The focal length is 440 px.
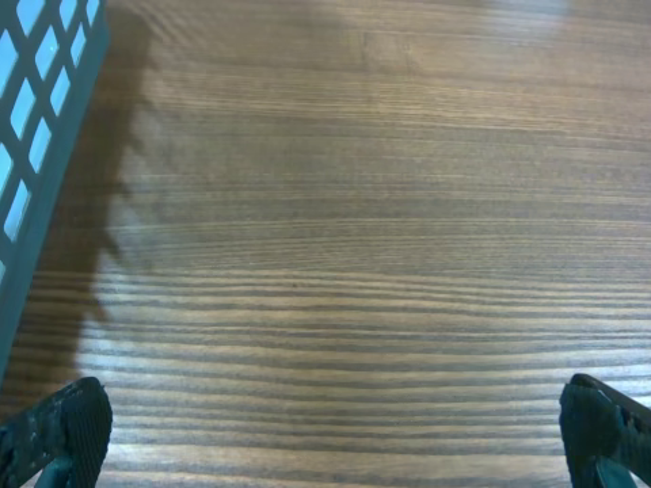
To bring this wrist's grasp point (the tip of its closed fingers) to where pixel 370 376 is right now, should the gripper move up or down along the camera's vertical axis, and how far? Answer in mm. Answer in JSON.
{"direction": "down", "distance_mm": 33}

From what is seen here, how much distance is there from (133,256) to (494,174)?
23.3cm

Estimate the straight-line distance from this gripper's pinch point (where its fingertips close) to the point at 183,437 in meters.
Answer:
0.133

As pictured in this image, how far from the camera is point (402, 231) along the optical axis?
267mm

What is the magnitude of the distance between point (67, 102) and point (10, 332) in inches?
4.83

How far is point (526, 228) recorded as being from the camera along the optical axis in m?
0.278

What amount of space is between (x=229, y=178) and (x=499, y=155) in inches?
7.36

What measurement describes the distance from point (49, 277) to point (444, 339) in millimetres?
208

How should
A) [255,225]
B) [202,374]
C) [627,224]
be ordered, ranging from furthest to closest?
1. [627,224]
2. [255,225]
3. [202,374]

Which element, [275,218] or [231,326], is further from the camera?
[275,218]

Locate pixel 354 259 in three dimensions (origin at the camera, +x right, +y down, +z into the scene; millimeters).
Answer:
(17, 9, 253)

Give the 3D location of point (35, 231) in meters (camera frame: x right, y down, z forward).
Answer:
(-0.142, -0.006, 0.219)

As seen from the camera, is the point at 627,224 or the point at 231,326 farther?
the point at 627,224

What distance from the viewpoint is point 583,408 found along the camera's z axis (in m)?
0.083

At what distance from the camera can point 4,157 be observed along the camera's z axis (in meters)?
0.180

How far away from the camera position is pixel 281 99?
311 mm

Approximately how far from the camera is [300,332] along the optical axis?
229 millimetres

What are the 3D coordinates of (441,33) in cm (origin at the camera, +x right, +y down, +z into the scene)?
(9.9, -18.0, 37.2)

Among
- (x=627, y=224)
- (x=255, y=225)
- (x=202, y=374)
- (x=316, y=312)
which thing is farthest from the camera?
(x=627, y=224)

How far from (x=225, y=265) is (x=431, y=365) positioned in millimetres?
122

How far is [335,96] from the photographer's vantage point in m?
0.318

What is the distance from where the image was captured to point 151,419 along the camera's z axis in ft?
0.660

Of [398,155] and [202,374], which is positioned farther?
[398,155]

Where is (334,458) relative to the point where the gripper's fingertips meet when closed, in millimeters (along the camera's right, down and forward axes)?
(2, 65, 106)

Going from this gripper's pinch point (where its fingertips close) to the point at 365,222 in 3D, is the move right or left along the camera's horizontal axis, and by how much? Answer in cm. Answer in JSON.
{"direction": "right", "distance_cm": 2.2}

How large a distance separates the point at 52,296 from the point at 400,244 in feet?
0.617

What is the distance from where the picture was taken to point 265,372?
21.7cm
